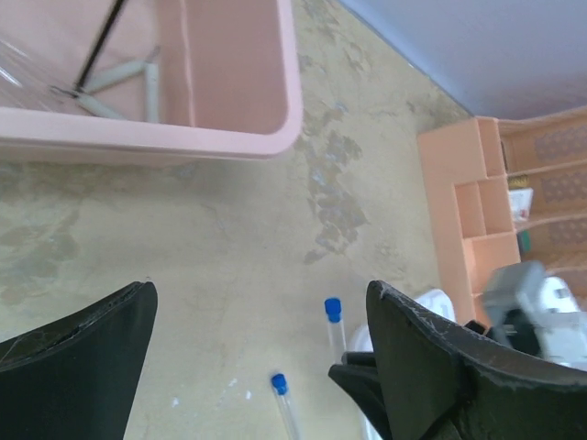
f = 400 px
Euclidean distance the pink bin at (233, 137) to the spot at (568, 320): 20 centimetres.
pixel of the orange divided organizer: (472, 192)
